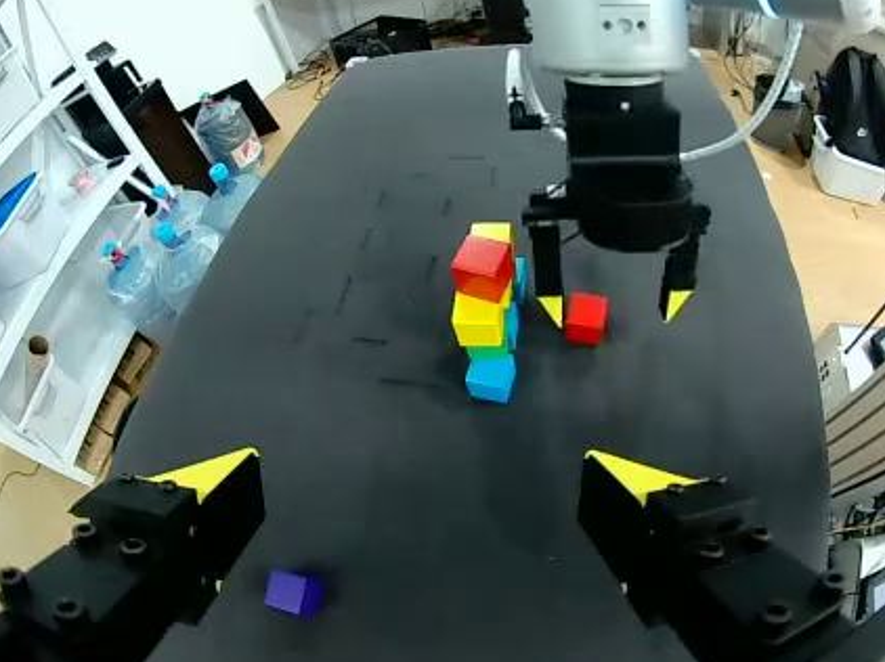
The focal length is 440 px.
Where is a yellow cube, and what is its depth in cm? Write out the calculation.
Position in the image: (479, 319)
Edges: (451, 320), (504, 320)
Span in the image = 504 - 451 = 53 px
Real span ~ 3.4 cm
Distance = focal length * real span / span in the image = 440 * 3.4 / 53 = 28.2 cm
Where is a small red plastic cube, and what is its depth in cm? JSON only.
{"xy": [588, 309], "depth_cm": 33.6}
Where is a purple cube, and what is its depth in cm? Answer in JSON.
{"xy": [294, 591], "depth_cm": 25.3}
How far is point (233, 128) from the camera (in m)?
1.929
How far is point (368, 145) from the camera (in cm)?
60.6
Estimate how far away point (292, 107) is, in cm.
248.2
